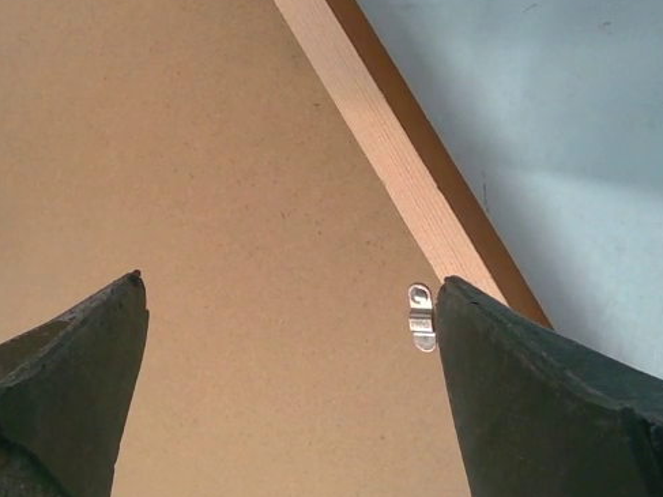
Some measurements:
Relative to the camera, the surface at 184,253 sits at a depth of 0.243 m.
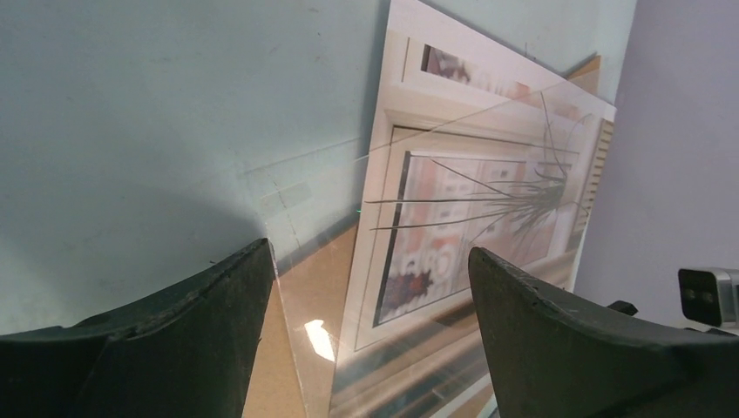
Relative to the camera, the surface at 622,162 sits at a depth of 0.483 m.
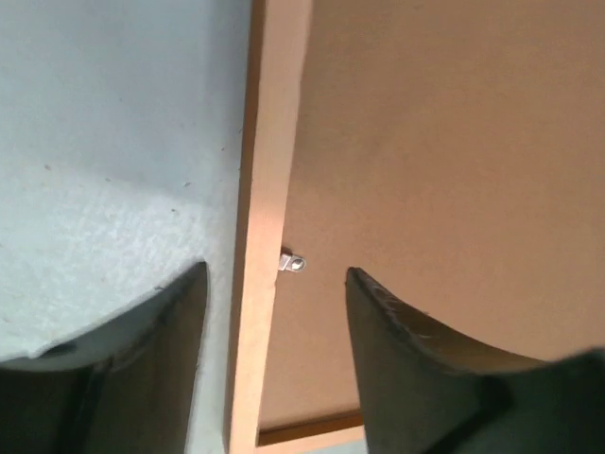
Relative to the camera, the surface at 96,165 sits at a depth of 0.144 m.
